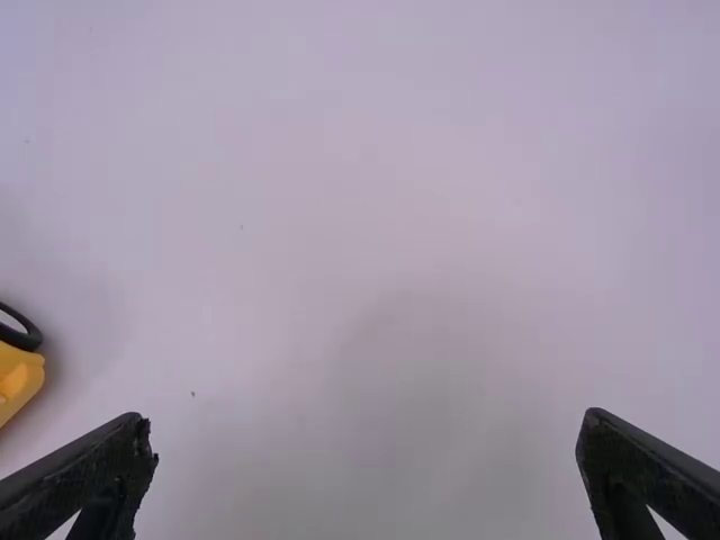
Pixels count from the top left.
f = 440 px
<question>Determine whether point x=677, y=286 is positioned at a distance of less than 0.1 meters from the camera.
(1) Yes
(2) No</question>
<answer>(2)</answer>
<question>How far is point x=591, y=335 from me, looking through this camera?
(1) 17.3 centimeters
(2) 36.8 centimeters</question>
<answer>(1)</answer>
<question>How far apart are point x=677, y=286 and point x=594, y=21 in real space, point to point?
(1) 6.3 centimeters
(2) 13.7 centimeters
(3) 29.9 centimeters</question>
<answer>(2)</answer>
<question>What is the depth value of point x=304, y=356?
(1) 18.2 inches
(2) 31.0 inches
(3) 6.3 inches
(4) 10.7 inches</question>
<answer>(3)</answer>
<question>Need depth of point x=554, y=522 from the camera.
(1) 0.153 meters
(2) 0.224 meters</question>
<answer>(1)</answer>
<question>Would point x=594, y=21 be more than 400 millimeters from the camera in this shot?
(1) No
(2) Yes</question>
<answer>(1)</answer>
